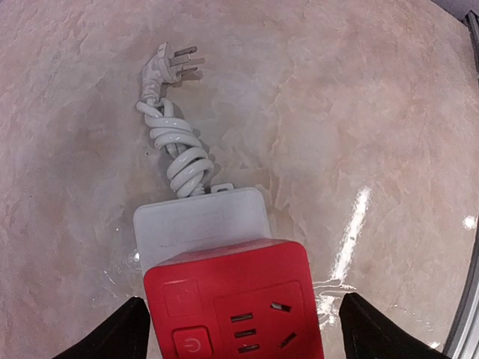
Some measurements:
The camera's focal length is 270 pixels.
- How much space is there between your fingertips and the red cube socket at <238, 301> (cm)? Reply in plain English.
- Measured at the fingertips, my distance to the red cube socket at <238, 301> is 1.5cm.
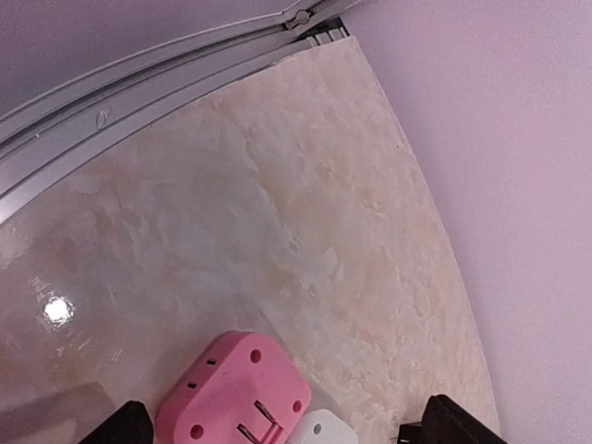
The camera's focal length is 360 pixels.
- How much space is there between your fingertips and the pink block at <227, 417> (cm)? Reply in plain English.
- Measured at the fingertips, my distance to the pink block at <227, 417> is 4.4cm.
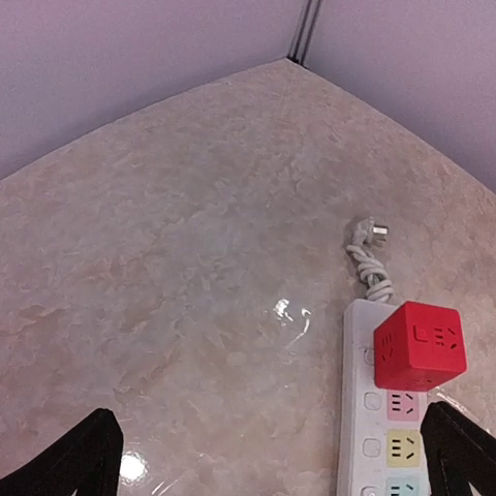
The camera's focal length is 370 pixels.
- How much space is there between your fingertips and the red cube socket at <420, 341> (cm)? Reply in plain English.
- Measured at the fingertips, my distance to the red cube socket at <420, 341> is 20.7cm.
